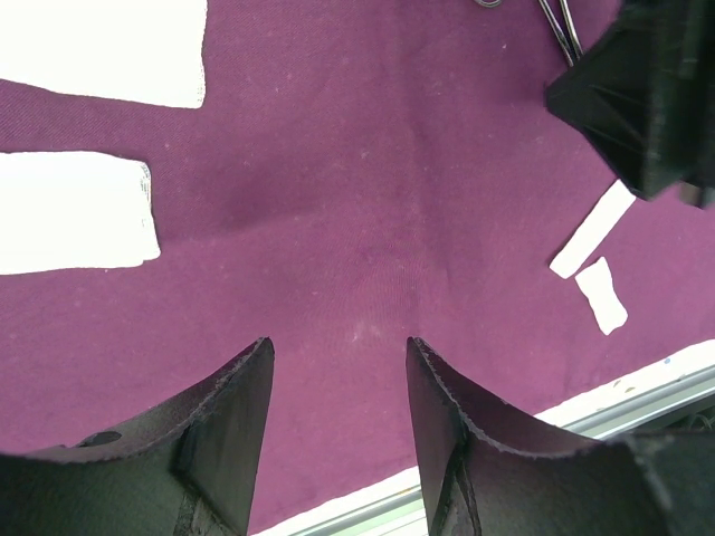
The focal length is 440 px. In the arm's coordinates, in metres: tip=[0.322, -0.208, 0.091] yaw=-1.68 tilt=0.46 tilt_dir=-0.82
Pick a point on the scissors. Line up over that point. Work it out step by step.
Scissors: pixel (566, 38)
Going straight down, the gripper lands at: (297, 251)
Error right in the image ≈ 0.135 m
Error up in the image ≈ 0.093 m
Image right, in the arm's axes = (cos(yaw), sin(yaw)) = (cos(-1.68), sin(-1.68)) = (-0.109, -0.994)
Image up, in the arm's axes = (-sin(yaw), cos(yaw)) = (0.994, -0.109)
Move = error right × image right + error up × image up = 0.135 × (-0.109, -0.994) + 0.093 × (0.994, -0.109) = (0.078, -0.144) m
Goal = tip + move = (0.322, -0.208) + (0.078, -0.144) = (0.400, -0.352) m
Length of the move = √(0.078² + (-0.144)²) = 0.164 m
Lined up before moving (within 0.02 m)? 0.164 ≥ 0.02, so no
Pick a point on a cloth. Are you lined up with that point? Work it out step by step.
Cloth: pixel (373, 184)
Going straight down, the gripper lands at: (297, 251)
Error right in the image ≈ 0.038 m
Error up in the image ≈ 0.029 m
Image right, in the arm's axes = (cos(yaw), sin(yaw)) = (cos(-1.68), sin(-1.68)) = (-0.109, -0.994)
Image up, in the arm's axes = (-sin(yaw), cos(yaw)) = (0.994, -0.109)
Move = error right × image right + error up × image up = 0.038 × (-0.109, -0.994) + 0.029 × (0.994, -0.109) = (0.025, -0.041) m
Goal = tip + move = (0.322, -0.208) + (0.025, -0.041) = (0.347, -0.249) m
Length of the move = √(0.025² + (-0.041)²) = 0.048 m
Lined up (within 0.02 m)? 0.048 ≥ 0.02, so no
